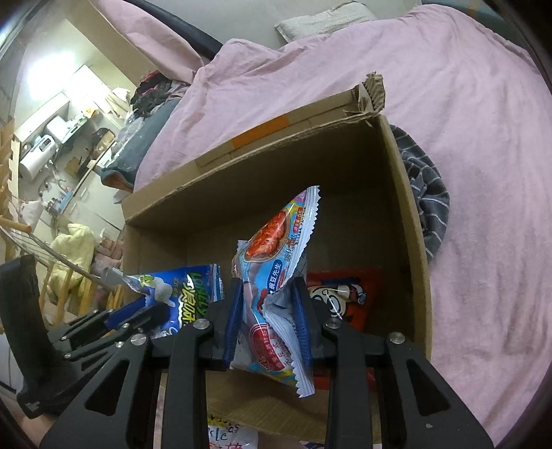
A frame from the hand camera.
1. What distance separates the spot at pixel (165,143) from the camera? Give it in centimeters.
47.5
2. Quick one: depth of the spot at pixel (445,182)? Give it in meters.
0.178
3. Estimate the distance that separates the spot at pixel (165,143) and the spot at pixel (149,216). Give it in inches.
14.5
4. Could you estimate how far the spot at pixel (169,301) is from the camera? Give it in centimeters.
18.2
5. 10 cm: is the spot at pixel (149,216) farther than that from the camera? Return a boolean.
True
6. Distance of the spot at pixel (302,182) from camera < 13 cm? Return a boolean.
False
